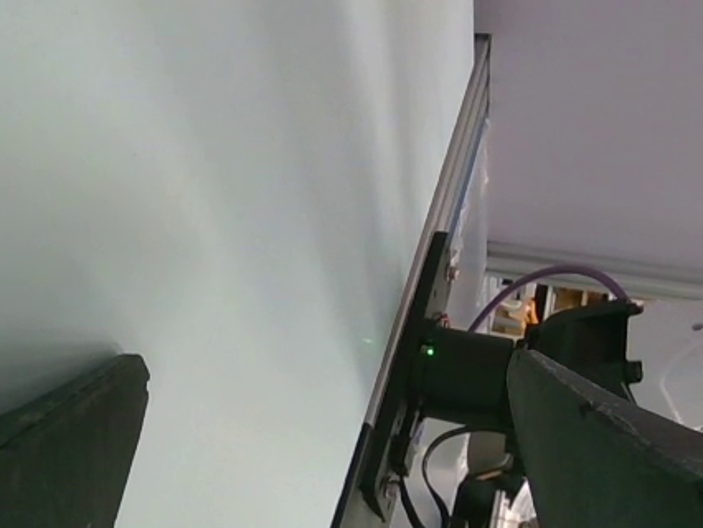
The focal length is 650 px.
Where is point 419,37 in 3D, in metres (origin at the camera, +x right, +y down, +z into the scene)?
(0.038, -0.128, 0.371)

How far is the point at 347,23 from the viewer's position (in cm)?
25.8

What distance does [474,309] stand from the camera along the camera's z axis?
28.85 inches

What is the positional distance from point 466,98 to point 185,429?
43.3 centimetres

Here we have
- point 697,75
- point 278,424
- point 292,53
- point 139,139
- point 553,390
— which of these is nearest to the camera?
point 553,390

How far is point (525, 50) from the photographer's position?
58.6 centimetres

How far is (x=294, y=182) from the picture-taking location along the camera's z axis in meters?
0.229

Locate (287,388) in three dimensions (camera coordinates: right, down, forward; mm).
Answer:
(-25, 49, 250)

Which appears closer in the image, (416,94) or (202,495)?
(202,495)

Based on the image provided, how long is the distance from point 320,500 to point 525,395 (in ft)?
0.663

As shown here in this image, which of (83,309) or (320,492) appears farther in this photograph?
(320,492)

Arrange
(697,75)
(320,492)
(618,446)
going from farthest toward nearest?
(697,75) > (320,492) > (618,446)

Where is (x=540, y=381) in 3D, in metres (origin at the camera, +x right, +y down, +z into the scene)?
(0.038, 0.024, 0.130)

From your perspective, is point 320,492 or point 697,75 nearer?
point 320,492

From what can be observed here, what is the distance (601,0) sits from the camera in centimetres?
53.0

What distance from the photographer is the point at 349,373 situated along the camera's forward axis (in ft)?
1.081

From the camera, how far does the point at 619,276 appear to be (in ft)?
2.462

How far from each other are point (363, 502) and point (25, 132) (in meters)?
0.318

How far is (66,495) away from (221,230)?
0.093 meters

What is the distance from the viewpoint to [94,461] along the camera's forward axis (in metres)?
0.119

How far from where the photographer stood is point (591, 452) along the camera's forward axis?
0.339 feet

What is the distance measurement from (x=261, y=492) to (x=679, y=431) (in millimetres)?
173

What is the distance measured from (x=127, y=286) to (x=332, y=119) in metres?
0.134
